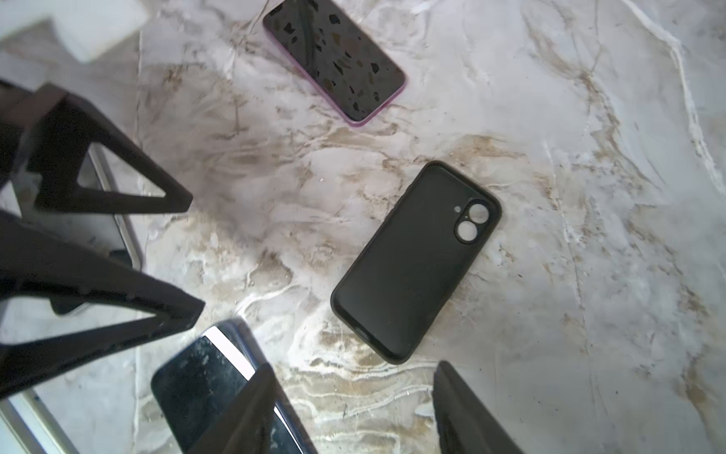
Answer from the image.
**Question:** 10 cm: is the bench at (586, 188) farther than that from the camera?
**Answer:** yep

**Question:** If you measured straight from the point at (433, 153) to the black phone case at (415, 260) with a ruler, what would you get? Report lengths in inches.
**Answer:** roughly 3.7 in

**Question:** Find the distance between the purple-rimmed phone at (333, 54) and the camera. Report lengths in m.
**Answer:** roughly 0.261 m

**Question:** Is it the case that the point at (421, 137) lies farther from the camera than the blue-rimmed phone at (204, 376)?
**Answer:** yep

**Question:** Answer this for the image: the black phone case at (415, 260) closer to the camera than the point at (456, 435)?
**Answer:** nope

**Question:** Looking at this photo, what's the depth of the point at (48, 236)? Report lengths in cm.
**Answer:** roughly 8.4 cm

